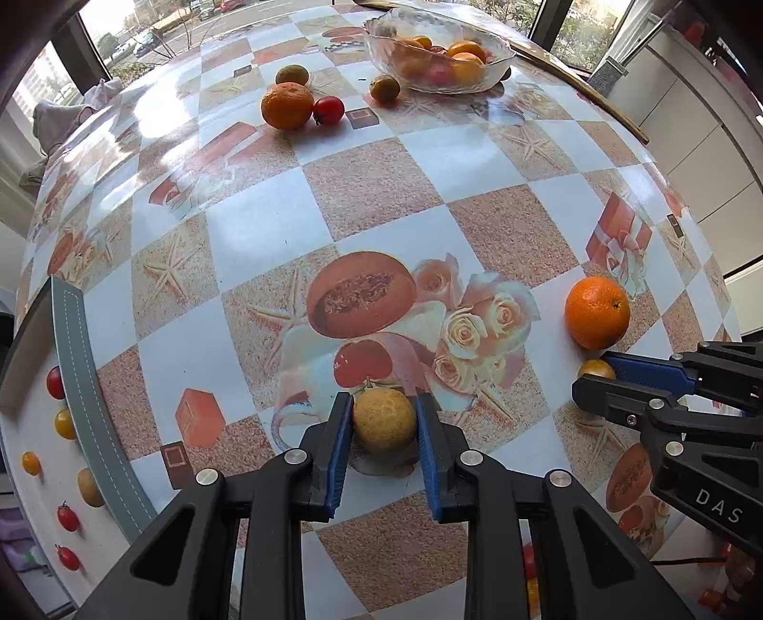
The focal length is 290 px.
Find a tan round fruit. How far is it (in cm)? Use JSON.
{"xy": [382, 414], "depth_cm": 10.6}
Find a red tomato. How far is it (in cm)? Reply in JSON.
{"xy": [329, 108], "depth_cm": 15.3}
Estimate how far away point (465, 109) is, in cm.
17.9
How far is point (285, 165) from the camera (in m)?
0.158
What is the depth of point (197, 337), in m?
0.132
